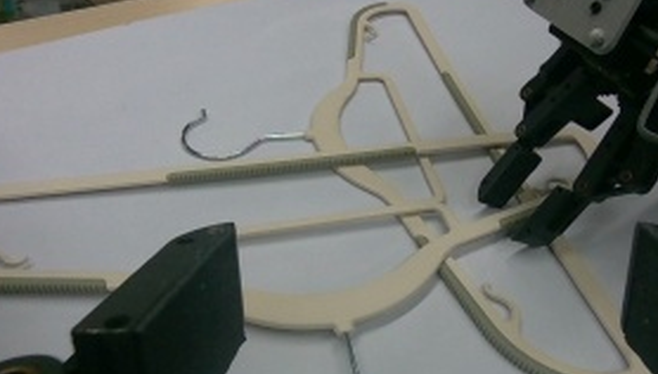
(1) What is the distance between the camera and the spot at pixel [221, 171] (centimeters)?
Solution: 31 cm
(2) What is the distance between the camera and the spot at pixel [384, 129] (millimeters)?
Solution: 361 mm
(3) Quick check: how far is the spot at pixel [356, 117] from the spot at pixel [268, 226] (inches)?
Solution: 5 in
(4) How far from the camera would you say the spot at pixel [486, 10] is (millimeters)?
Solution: 533 mm
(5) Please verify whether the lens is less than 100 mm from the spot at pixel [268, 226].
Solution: No
